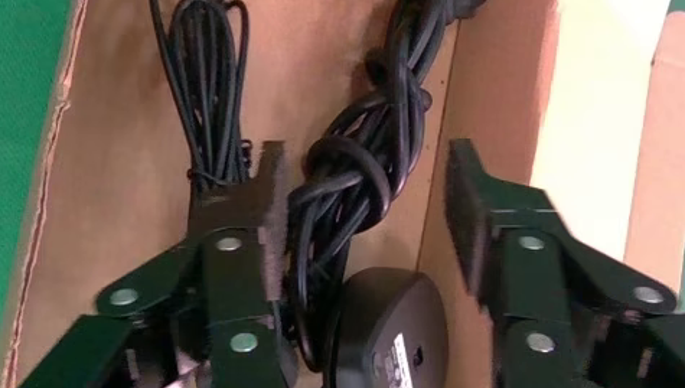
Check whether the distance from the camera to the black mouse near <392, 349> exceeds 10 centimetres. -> Yes
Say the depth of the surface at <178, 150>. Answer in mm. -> Maybe 218 millimetres.
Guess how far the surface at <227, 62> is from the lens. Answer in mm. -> Depth: 204 millimetres.
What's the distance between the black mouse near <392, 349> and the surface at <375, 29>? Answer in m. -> roughly 0.130 metres
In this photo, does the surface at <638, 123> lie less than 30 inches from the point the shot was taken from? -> Yes
